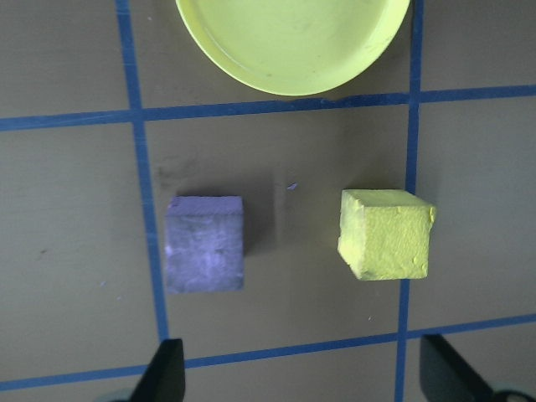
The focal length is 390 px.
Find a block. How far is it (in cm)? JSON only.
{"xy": [386, 224], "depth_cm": 29.7}
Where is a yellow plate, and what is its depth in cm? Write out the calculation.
Pixel: (281, 46)
Edge pixels: (200, 47), (385, 47)
Size in the image = 385 - 200 = 185 px
Physical size: about 14.5 cm
Depth = focal length * physical size / size in the image = 390 * 14.5 / 185 = 30.6 cm
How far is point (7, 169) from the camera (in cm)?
31.4
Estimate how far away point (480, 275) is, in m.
0.397
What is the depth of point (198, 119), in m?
0.323
